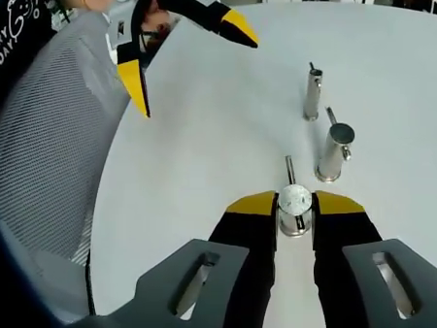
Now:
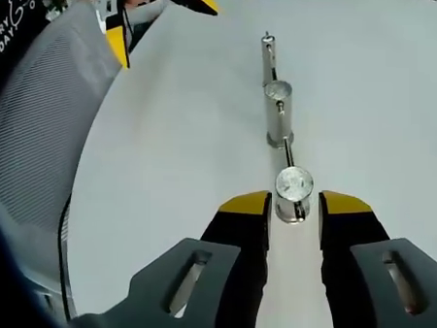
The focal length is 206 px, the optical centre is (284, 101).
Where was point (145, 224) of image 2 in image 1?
hidden
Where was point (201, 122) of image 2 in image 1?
[239, 156]
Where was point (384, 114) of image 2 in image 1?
[415, 143]
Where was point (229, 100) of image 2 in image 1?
[267, 132]
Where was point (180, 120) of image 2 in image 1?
[214, 153]
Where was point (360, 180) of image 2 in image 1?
[399, 208]
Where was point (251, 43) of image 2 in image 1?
[279, 66]
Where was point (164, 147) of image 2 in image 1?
[200, 183]
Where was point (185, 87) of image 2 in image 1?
[216, 115]
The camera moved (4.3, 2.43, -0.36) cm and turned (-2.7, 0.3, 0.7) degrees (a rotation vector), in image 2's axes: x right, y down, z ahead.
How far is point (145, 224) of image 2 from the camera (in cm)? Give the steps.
In image 1: hidden, so can't triangulate
Depth ~ 12.7 cm
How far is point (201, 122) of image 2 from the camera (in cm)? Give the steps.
In image 1: (239, 156)
Lens distortion: too large to triangulate
Depth ~ 20.6 cm
